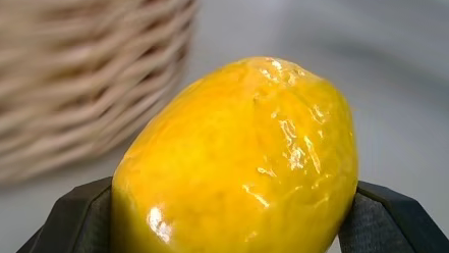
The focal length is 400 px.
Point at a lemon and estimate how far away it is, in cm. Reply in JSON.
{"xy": [235, 185], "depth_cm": 7.3}
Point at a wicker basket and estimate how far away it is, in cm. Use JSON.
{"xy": [27, 37], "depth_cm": 11.2}
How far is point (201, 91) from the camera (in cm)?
8.7
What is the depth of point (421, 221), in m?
0.073
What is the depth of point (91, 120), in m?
0.144
